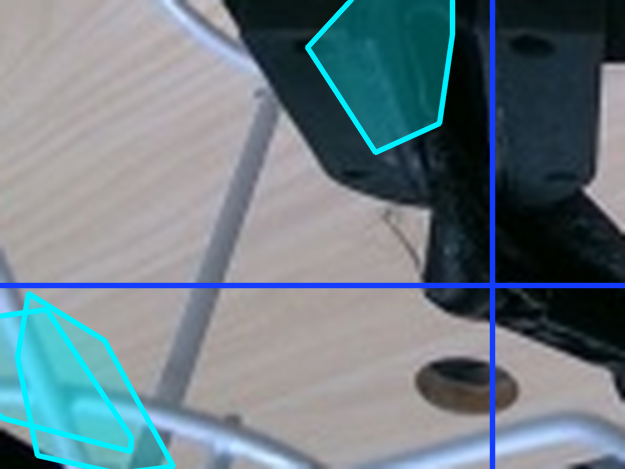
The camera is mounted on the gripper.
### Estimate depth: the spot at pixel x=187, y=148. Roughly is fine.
0.42 m.

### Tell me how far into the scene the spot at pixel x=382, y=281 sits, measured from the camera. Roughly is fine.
0.46 m.

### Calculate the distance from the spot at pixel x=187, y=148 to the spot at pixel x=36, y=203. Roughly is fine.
0.08 m.

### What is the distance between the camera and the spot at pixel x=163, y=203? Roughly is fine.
0.45 m.

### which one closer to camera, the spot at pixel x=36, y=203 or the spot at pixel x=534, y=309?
The spot at pixel x=534, y=309.

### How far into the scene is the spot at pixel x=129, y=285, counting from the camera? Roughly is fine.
0.50 m.

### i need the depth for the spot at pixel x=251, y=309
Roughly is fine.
0.50 m.

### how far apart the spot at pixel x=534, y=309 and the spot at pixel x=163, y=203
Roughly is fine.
0.34 m.

